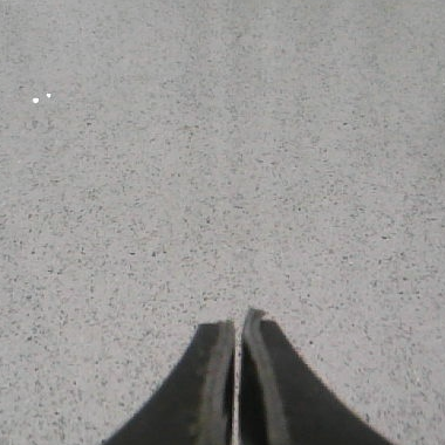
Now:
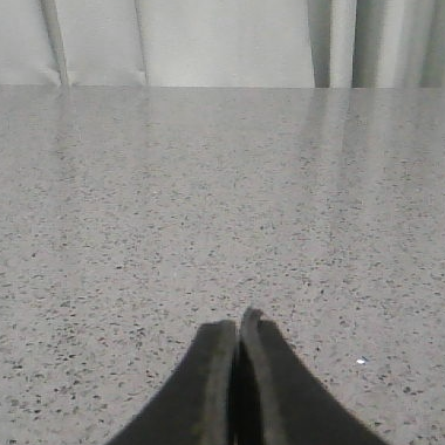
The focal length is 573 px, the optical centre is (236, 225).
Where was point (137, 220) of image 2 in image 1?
[36, 261]
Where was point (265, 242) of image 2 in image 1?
[158, 274]
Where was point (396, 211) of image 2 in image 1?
[273, 204]
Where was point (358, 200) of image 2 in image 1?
[240, 192]
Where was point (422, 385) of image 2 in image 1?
hidden
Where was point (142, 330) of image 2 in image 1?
[63, 417]
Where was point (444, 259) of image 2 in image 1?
[311, 271]
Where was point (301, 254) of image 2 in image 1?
[190, 286]
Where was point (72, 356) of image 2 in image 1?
out of view
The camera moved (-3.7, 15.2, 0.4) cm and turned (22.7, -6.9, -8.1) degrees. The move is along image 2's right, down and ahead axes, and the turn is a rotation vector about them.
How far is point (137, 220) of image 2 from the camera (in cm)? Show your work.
Same point in image 1: (36, 261)
Lens distortion: small
Corrected for the turn = (36, 261) rotated by (-22.7, 6.9, 8.1) degrees = (75, 474)
Disparity in y = 474 - 220 = 254 px
Pixels from centre = 474 - 225 = 249 px
Depth = (focal length × move down - pixels from centre × move ahead) / disparity = (573 × 15.2 - 249 × 0.4) / 254 = (8709.6 - 99.6) / 254 = 8610 / 254 = 33.9 cm
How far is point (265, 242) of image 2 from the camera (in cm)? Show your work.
Same point in image 1: (158, 274)
Lens distortion: small
Corrected for the turn = (158, 274) rotated by (-22.7, 6.9, 8.1) degrees = (199, 513)
Disparity in y = 513 - 242 = 271 px
Pixels from centre = 513 - 225 = 288 px
Depth = (focal length × move down - pixels from centre × move ahead) / disparity = (573 × 15.2 - 288 × 0.4) / 271 = (8709.6 - 115.2) / 271 = 8594.4 / 271 = 31.7 cm
